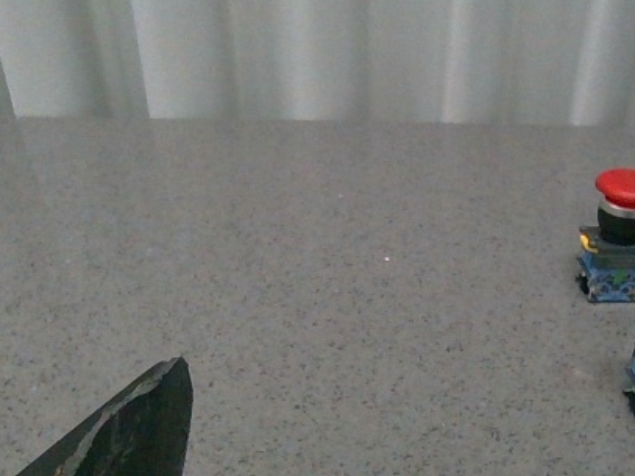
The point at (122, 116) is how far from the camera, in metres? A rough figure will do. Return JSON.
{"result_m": 0.76}

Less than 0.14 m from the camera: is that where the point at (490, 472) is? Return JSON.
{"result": false}

